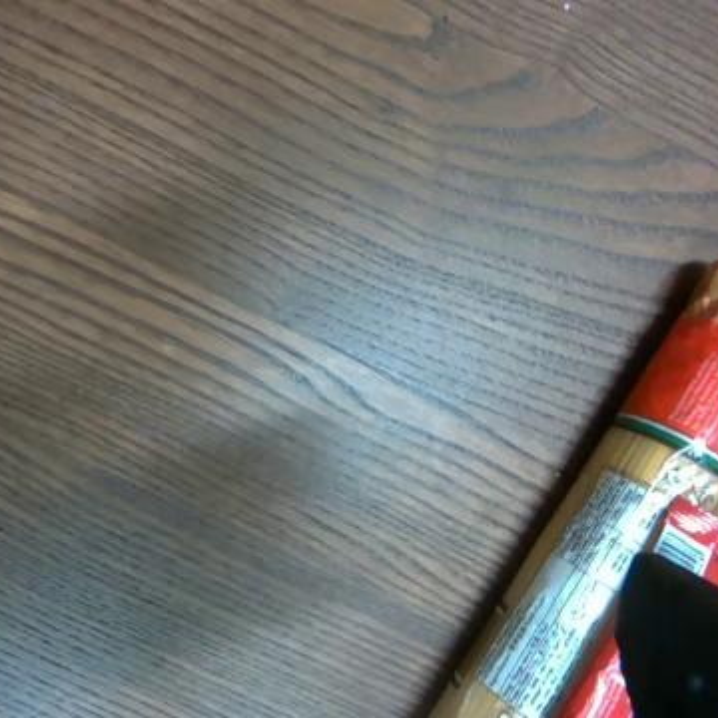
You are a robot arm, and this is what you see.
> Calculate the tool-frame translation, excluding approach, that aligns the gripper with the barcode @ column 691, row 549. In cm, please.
13.1 to the right / 6.6 down
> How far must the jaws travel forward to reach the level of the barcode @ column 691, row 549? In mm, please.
80
